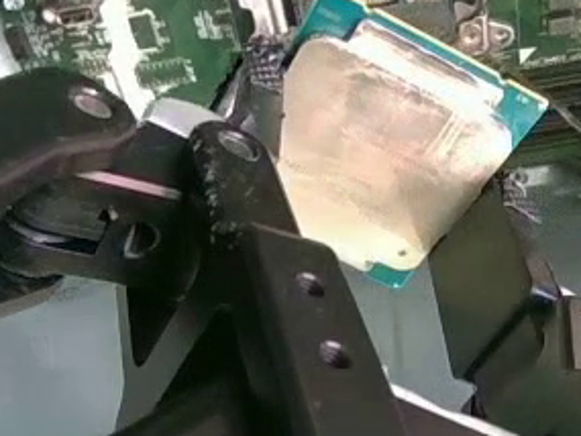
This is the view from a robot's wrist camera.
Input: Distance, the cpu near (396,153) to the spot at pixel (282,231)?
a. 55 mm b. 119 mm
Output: a
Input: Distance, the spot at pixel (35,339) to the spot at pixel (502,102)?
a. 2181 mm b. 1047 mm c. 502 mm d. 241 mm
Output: d
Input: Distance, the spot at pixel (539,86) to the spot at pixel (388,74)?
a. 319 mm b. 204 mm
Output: b
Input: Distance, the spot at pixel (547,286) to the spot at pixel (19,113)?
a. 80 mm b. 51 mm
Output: a
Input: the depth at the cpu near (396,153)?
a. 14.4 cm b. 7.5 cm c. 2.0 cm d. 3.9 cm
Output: a
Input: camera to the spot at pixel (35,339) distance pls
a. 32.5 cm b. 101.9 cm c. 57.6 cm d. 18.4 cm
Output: a
